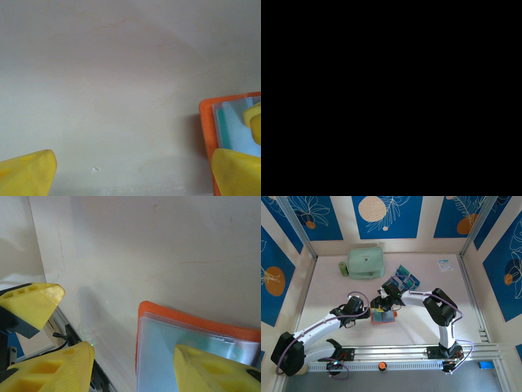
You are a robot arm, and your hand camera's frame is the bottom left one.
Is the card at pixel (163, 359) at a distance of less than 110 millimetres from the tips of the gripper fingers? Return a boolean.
True
